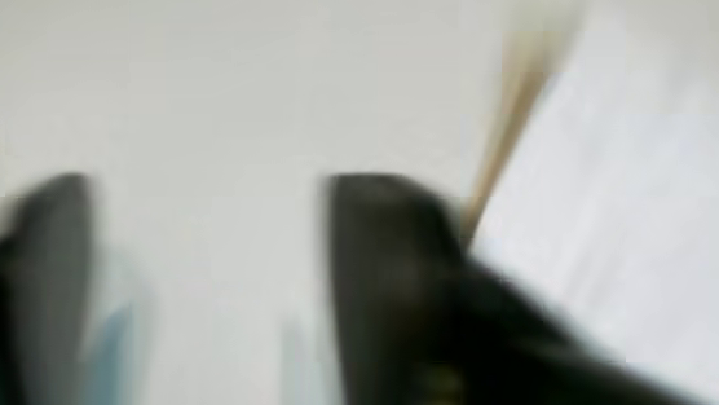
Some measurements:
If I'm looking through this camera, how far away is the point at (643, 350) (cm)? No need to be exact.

21

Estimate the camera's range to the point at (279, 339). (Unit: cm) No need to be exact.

18

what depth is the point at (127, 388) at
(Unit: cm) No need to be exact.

17

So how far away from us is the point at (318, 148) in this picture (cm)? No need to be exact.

19

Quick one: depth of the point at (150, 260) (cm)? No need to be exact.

18

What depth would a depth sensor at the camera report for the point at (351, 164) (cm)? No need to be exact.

20

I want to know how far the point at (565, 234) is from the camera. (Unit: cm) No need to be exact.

21

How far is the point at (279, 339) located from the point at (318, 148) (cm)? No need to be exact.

5

